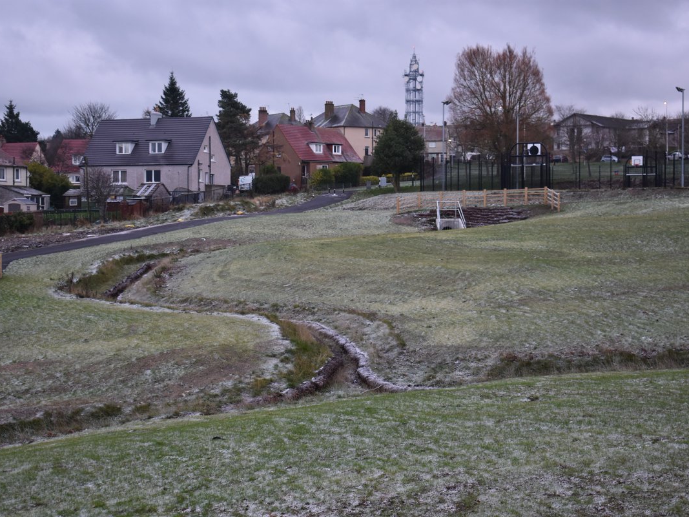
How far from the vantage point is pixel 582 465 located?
9495 mm

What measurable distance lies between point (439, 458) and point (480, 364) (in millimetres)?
9979

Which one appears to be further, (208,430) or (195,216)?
(195,216)

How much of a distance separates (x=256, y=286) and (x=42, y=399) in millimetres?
15818

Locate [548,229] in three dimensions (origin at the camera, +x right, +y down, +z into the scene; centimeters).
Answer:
(1172, -169, 4281)

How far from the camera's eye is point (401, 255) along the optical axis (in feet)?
120

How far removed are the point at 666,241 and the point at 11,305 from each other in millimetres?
29460

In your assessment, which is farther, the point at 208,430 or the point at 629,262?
the point at 629,262

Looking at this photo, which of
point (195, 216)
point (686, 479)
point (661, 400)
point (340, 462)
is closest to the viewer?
point (686, 479)

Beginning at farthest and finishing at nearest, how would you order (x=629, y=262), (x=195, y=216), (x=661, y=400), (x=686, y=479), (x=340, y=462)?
(x=195, y=216)
(x=629, y=262)
(x=661, y=400)
(x=340, y=462)
(x=686, y=479)

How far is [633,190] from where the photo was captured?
59172mm

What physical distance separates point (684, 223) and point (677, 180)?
33648mm

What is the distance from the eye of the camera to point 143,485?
1012 centimetres

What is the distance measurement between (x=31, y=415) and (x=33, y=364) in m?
4.61

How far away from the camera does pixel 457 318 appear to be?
2450 centimetres

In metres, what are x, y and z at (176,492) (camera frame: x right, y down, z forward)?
(-2.22, 3.10, 9.74)

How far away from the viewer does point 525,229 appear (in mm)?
43728

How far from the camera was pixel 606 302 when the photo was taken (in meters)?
24.9

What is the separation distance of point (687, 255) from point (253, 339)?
20095 mm

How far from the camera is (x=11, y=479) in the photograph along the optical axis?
10.7 m

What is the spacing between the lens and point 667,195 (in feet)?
184

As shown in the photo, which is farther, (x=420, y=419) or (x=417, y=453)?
(x=420, y=419)

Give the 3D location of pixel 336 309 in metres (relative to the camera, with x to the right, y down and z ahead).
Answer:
(-0.32, 1.90, 27.73)
